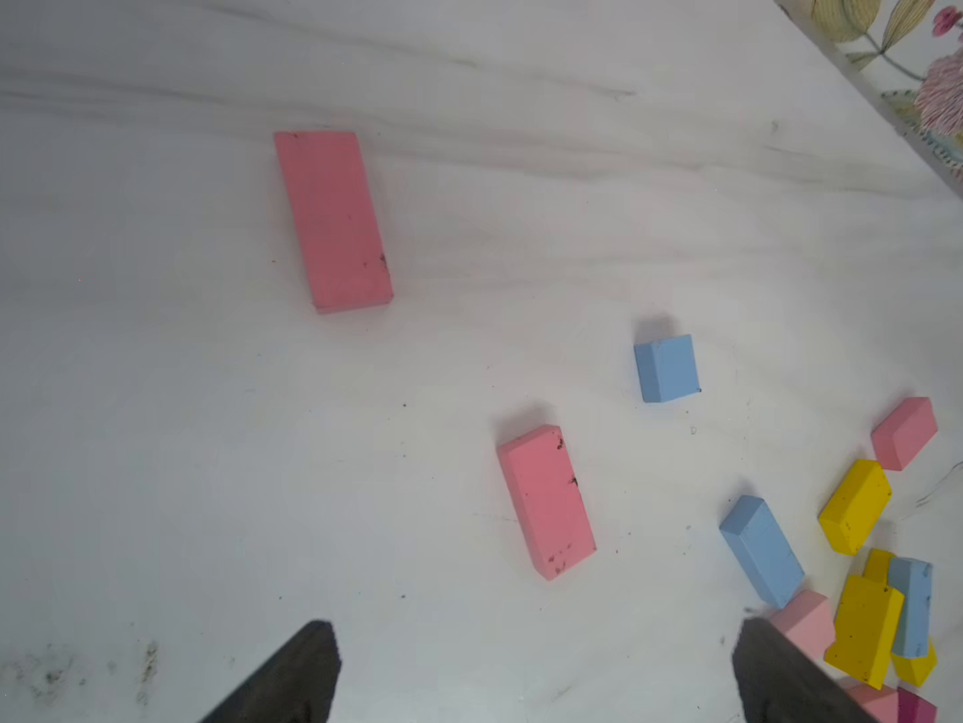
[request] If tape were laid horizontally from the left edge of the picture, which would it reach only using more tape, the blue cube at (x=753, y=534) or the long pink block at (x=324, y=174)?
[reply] the blue cube
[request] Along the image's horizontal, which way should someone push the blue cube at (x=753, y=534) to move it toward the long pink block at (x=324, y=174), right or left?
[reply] left
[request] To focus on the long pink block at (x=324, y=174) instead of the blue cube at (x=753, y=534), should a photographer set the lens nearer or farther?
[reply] nearer
